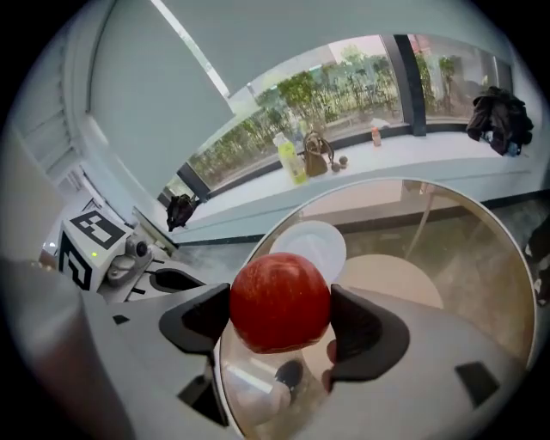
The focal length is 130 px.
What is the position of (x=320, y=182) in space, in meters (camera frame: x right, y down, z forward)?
(0.183, -0.159, 0.514)

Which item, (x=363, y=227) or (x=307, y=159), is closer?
(x=363, y=227)

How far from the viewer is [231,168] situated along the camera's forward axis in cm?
104.1

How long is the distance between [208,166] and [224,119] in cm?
62.3

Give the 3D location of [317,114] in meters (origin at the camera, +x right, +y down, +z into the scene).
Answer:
(0.237, -0.622, 0.620)

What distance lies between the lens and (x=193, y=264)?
1350mm

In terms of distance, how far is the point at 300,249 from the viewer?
0.252 meters

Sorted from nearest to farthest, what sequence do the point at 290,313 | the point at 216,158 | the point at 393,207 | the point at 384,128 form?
the point at 290,313 → the point at 393,207 → the point at 384,128 → the point at 216,158

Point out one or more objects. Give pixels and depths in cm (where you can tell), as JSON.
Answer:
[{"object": "red apple", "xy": [281, 303], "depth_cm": 6.2}, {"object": "white plate", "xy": [314, 244], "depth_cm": 24.5}, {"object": "black garment", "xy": [498, 113]}]

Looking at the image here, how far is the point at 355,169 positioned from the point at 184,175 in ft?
4.350

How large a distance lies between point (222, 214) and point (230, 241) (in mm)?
459

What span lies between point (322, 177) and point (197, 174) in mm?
1188

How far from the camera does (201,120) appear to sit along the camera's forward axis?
582mm

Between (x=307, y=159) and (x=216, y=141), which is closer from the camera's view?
(x=307, y=159)

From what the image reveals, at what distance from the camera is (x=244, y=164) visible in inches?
38.96

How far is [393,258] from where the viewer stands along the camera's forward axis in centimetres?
24.8

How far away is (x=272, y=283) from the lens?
0.066 metres

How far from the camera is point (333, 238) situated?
232 millimetres
